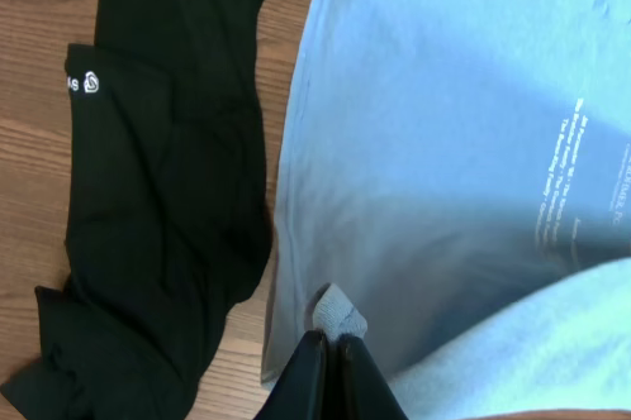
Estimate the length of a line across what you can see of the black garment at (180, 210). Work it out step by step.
Physical size ≈ 18.1 cm
Endpoints: (72, 188), (270, 229)
Apparent size = √((270 - 72)² + (229 - 188)²) = 202 px
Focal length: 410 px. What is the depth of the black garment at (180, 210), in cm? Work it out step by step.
Distance from the camera = focal length × physical size / apparent size = 410 × 18.1 / 202 = 36.7 cm
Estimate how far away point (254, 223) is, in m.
0.38
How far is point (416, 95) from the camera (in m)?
0.37
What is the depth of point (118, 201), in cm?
36.4
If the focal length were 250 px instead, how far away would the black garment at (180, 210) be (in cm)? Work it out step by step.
Distance from the camera = focal length × physical size / apparent size = 250 × 18.1 / 202 = 22.4 cm
